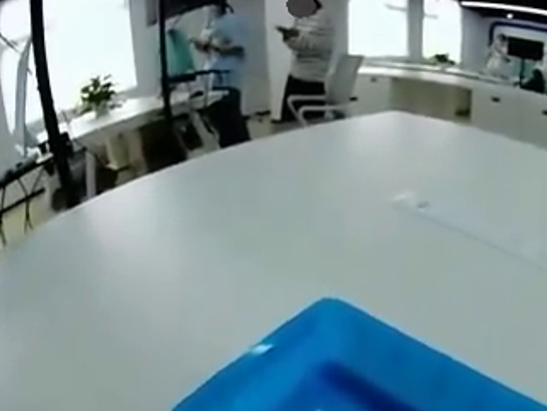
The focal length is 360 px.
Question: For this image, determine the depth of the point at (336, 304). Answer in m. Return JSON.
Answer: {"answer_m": 0.202}

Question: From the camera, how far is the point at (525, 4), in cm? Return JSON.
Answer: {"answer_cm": 397.9}

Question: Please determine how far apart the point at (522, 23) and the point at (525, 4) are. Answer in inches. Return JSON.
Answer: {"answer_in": 15.8}

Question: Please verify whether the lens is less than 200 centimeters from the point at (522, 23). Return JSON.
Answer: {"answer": false}

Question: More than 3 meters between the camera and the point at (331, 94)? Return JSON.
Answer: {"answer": false}

